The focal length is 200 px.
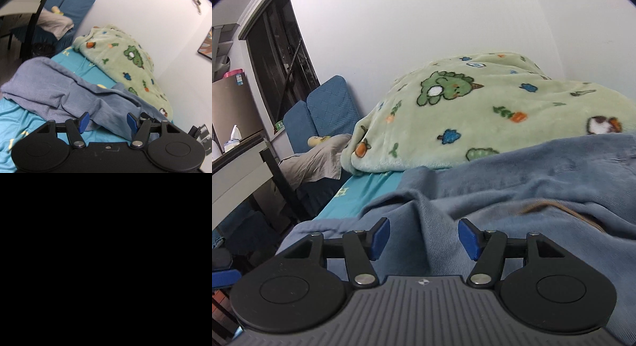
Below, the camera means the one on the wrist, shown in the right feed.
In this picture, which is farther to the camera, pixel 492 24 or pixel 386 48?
pixel 386 48

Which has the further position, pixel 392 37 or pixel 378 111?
pixel 392 37

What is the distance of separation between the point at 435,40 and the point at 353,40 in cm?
50.5

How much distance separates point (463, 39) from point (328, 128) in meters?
0.966

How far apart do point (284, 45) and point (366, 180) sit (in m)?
1.624

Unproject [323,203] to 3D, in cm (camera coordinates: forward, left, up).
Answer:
(97.1, 55.2, -16.4)

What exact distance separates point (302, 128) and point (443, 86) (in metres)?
1.097

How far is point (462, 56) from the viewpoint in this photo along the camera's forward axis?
2.714 feet

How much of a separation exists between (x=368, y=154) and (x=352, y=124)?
2.093ft

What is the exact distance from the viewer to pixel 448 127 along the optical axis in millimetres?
462

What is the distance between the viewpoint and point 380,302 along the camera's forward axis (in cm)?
4.6

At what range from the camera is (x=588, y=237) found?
0.413ft

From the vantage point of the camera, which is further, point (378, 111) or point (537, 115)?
point (378, 111)

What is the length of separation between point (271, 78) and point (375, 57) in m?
1.210

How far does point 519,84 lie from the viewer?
1.553 ft

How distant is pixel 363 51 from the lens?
3.211 ft

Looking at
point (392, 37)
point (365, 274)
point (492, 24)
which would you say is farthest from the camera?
point (392, 37)

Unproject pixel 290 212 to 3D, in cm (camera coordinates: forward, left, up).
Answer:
(102.2, 85.0, -24.4)

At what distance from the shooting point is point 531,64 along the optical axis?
0.733 metres

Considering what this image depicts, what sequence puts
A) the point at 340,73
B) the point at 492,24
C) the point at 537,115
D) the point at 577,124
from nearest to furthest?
1. the point at 577,124
2. the point at 537,115
3. the point at 492,24
4. the point at 340,73

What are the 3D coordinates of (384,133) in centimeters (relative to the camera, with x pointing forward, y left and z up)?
(57.0, 12.1, 11.6)

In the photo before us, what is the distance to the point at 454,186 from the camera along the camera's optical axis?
34.2cm

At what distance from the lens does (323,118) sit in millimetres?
1128
